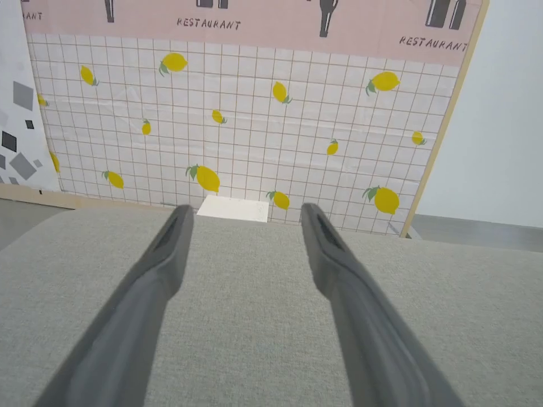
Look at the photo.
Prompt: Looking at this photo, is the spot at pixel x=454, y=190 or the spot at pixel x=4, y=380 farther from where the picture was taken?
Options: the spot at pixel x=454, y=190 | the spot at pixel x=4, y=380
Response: the spot at pixel x=454, y=190

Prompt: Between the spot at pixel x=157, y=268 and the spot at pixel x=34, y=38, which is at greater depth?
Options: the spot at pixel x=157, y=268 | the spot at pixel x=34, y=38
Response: the spot at pixel x=34, y=38

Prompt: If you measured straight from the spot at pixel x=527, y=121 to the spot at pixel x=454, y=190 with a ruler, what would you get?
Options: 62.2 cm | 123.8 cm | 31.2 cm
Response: 31.2 cm

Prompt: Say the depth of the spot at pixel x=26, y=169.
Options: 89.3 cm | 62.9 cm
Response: 89.3 cm

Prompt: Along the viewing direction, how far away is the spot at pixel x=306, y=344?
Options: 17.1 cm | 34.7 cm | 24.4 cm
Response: 24.4 cm

